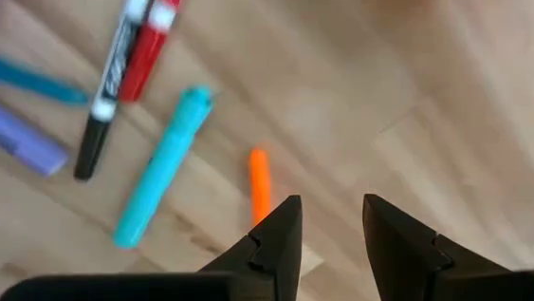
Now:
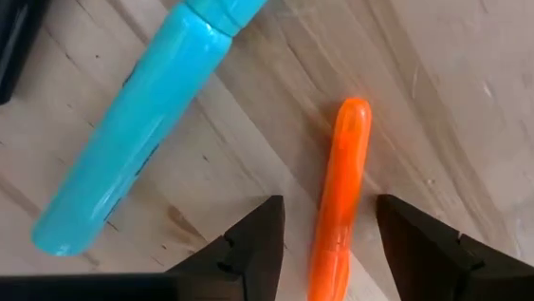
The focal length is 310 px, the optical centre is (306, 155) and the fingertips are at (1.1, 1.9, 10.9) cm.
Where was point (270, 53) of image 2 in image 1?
[213, 134]
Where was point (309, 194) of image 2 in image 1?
[248, 196]
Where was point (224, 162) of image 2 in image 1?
[203, 187]
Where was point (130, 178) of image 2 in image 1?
[155, 205]
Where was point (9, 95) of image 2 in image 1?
[92, 173]
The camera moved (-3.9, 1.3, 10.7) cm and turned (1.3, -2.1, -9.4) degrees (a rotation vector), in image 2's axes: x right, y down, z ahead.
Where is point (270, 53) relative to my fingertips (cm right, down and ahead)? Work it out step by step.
Same point in image 1: (213, 134)
Lens distortion: small
With the camera's turn undone = (213, 134) rotated by (-1.3, 2.1, 9.4) degrees = (229, 127)
Shift in y = 127 - 53 = 74 px
Pixels from centre = 127 - 155 = -28 px
Depth = (focal length · move down - pixels from centre · move ahead) / shift = (310 · 1.3 - (-28) · 10.7) / 74 = (403 - (-299.6)) / 74 = 702.6 / 74 = 9.5 cm
Right of the camera = (x - centre x) · depth / focal length = (270 - 306) · 9.5 / 310 = -1.1 cm
Down from the camera = (y - centre y) · depth / focal length = (53 - 155) · 9.5 / 310 = -3.1 cm
Offset = (right, down, depth) - fingertips = (-1.1, -3.1, 9.5) - (1.1, 1.9, 10.9) = (-2.2, -5.0, -1.4) cm
Between the fingers? no
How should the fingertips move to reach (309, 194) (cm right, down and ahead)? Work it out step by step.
Same point in image 1: (248, 196)
Lens distortion: small
With the camera's turn undone = (248, 196) rotated by (-1.3, 2.1, 9.4) degrees = (253, 194)
Shift in x = 253 - 309 = -56 px
Pixels from centre = 253 - 306 = -53 px
Depth = (focal length · move right - pixels from centre · move ahead) / shift = (310 · (-3.9) - (-53) · 10.7) / (-56) = (-1209 - (-567.1)) / (-56) = -641.9 / (-56) = 11.5 cm
Right of the camera = (x - centre x) · depth / focal length = (309 - 306) · 11.5 / 310 = 0.1 cm
Down from the camera = (y - centre y) · depth / focal length = (194 - 155) · 11.5 / 310 = 1.4 cm
Offset = (right, down, depth) - fingertips = (0.1, 1.4, 11.5) - (1.1, 1.9, 10.9) = (-1.0, -0.5, 0.6) cm
Between the fingers? maybe
